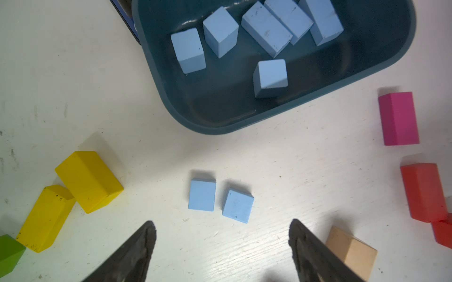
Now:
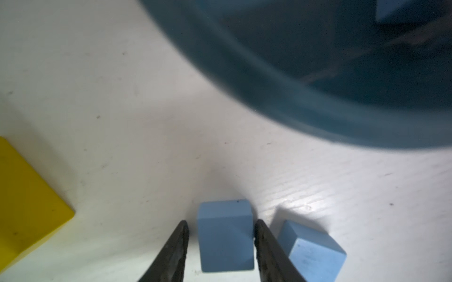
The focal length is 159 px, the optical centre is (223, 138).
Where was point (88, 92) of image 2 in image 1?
[137, 130]
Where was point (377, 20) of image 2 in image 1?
[255, 96]
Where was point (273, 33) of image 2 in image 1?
[215, 103]
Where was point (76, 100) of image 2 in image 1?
[131, 133]
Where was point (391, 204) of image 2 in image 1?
[280, 177]
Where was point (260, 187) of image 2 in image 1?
[215, 171]
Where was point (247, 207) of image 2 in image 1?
[208, 180]
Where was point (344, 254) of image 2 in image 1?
[253, 198]
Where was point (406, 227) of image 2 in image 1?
[289, 188]
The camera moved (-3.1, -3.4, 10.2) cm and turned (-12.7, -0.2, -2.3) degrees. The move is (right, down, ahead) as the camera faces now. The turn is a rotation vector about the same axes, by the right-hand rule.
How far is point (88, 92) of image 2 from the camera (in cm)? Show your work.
Same point in image 1: (137, 130)
Lens distortion: small
Without the rotation = (137, 130) rotated by (12.7, 0.2, 2.3) degrees = (135, 90)
Shift in x = 135 - 88 = 47 px
Pixels from centre = 135 - 223 = -88 px
Depth = (focal length · move right - pixels from centre · move ahead) / shift = (159 · (-3.1) - (-88) · 10.2) / 47 = (-492.9 - (-897.6)) / 47 = 404.7 / 47 = 8.6 cm
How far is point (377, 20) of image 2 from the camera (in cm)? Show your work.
Same point in image 1: (255, 96)
Lens distortion: small, but non-square pixels can throw off triangulation
Estimated depth ≈ 7.7 cm
